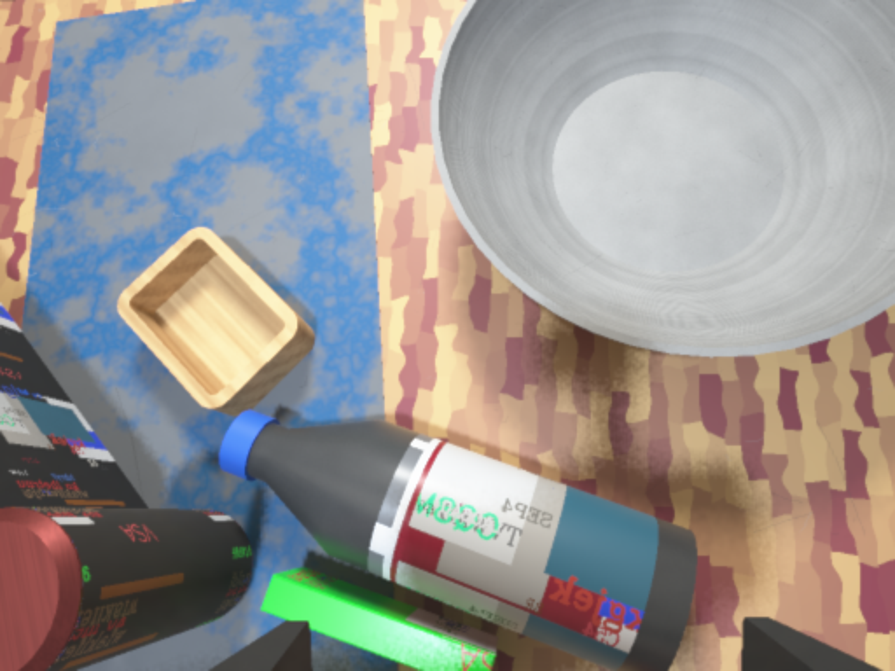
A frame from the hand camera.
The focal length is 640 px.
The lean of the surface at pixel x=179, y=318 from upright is 90°.
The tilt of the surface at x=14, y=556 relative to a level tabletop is 0°.
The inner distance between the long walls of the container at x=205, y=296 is 5.0 cm.
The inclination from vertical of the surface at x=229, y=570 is 0°.
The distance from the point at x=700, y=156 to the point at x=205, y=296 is 27.5 cm.
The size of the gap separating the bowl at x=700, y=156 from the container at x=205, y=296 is 9.6 cm.
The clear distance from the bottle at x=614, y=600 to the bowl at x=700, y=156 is 6.5 cm.
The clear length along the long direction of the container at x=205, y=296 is 7.2 cm.
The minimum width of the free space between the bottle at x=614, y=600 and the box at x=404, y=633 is 1.0 cm.
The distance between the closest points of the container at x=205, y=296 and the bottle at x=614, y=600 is 1.4 cm.
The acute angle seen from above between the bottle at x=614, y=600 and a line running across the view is 20°.
